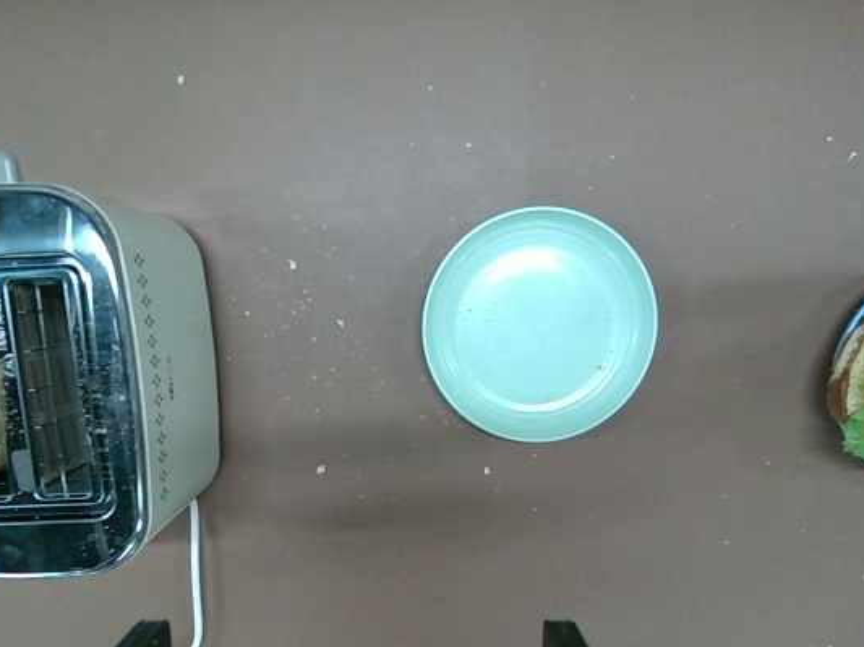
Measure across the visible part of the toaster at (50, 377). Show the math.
True size: about 24.3 cm
Edge pixels: (26, 183), (76, 574)
Size in pixels = sqrt((76 - 26)^2 + (574 - 183)^2) = 394 px
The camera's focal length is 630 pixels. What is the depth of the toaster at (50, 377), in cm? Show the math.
Distance from the camera = focal length * true size / size in pixels = 630 * 24.3 / 394 = 38.9 cm
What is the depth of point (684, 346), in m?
0.554
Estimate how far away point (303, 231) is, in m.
0.542
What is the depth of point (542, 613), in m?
0.598
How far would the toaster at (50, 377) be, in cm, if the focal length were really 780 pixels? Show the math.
Distance from the camera = focal length * true size / size in pixels = 780 * 24.3 / 394 = 48.1 cm
